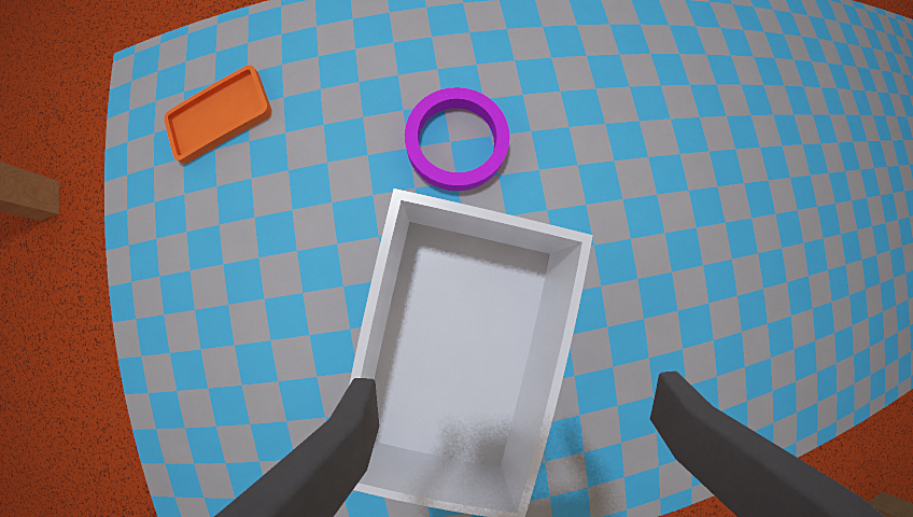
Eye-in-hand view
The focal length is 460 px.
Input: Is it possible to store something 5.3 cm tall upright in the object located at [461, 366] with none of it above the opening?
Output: Yes
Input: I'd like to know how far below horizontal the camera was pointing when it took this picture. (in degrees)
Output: 85 degrees
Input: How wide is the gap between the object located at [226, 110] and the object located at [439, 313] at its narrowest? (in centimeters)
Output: 18.4 cm
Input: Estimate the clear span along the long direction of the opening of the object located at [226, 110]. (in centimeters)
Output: 11.0 cm
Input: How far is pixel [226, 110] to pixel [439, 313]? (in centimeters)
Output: 31.7 cm
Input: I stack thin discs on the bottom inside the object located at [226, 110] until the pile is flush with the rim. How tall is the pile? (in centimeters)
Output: 1.0 cm
